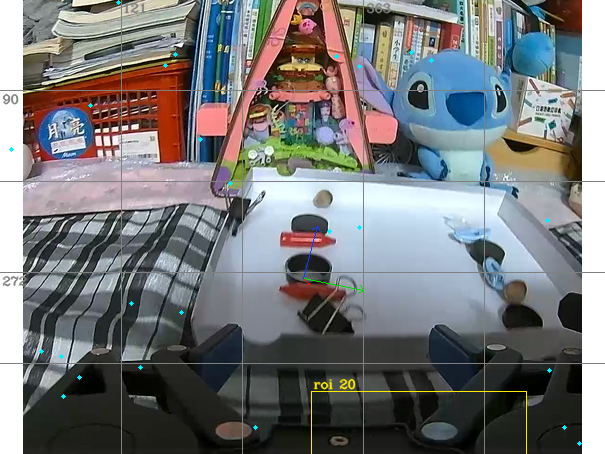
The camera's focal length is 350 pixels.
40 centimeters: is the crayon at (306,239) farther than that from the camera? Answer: no
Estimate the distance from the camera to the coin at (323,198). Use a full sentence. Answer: From the viewpoint of this photo, the coin at (323,198) is 35.4 centimeters away.
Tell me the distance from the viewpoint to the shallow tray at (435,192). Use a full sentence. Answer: From the lens, the shallow tray at (435,192) is about 36.8 centimeters away.
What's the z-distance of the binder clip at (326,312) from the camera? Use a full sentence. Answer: The distance from the camera to the binder clip at (326,312) is 21.5 centimeters.
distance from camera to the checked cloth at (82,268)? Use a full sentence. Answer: The photo places the checked cloth at (82,268) at a depth of 24.5 centimeters.
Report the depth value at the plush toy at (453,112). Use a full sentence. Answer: From where the picture was taken, the plush toy at (453,112) is about 33.7 centimeters away.
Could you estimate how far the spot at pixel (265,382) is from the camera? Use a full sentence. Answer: The depth of the spot at pixel (265,382) is 17.7 centimeters.
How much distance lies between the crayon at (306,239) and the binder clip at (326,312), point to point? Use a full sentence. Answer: The real-world distance between the crayon at (306,239) and the binder clip at (326,312) is approximately 8.5 centimeters.
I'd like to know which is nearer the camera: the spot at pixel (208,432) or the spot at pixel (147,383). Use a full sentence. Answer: Of the spot at pixel (147,383) and the spot at pixel (208,432), the one nearer the lens is the spot at pixel (208,432).
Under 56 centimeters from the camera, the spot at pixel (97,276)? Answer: yes
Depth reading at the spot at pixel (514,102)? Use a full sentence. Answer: The depth of the spot at pixel (514,102) is 45.9 centimeters.
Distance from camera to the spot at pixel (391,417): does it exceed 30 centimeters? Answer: no
